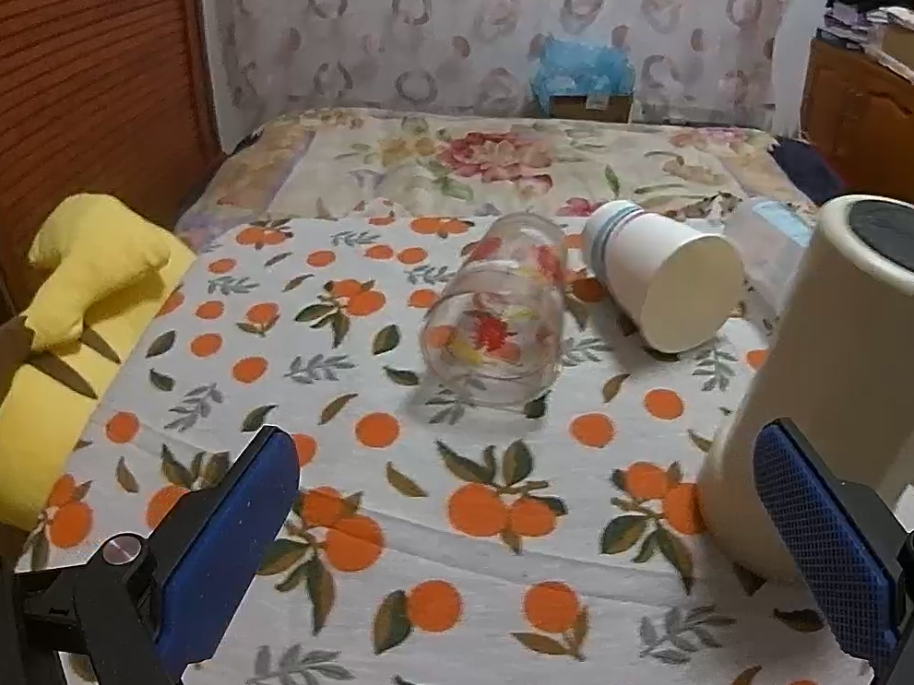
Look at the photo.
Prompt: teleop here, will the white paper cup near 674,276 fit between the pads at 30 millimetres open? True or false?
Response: False

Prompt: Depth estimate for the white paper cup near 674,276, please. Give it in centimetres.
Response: 28.2 centimetres

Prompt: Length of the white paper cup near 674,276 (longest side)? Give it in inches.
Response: 3.8 inches

